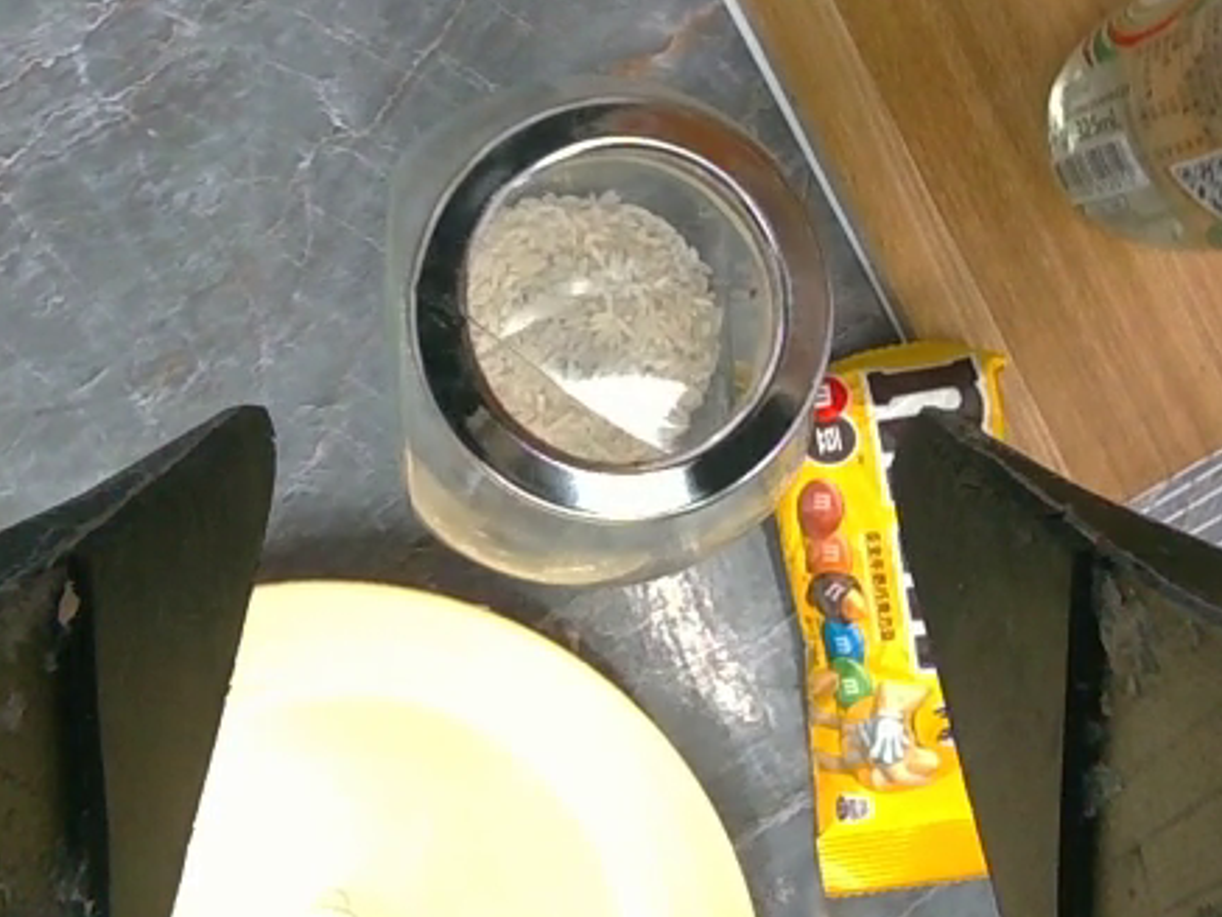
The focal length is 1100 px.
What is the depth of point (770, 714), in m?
0.28
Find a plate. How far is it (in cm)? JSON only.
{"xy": [443, 800], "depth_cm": 25.6}
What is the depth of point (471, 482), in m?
0.18
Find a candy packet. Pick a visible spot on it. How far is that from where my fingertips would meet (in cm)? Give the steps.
Where the fingertips would meet: at (579, 440), depth ≈ 14.9 cm
Candy packet: at (896, 820), depth ≈ 26.5 cm
Forward = object depth − fingertip depth = 26.5 − 14.9 = 11.6 cm
Right of the fingertips ≈ 7.5 cm
Down from the fingertips ≈ 10.7 cm
Straight-line distance = √(forward² + right² + down²) = √(11.6² + 7.5² + 10.7²) = 17.5 cm
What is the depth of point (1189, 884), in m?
0.08
